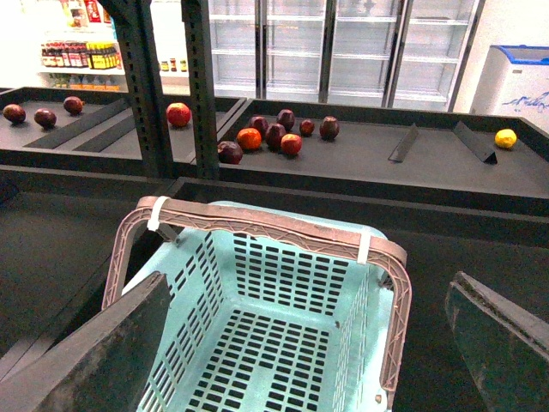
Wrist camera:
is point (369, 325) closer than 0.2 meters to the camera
No.

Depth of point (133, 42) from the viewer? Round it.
74 centimeters.

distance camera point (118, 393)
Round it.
8 centimeters.

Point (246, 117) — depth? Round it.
146 centimeters.

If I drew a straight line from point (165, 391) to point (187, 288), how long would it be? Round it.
13 centimeters.

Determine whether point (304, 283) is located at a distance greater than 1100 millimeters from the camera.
No.

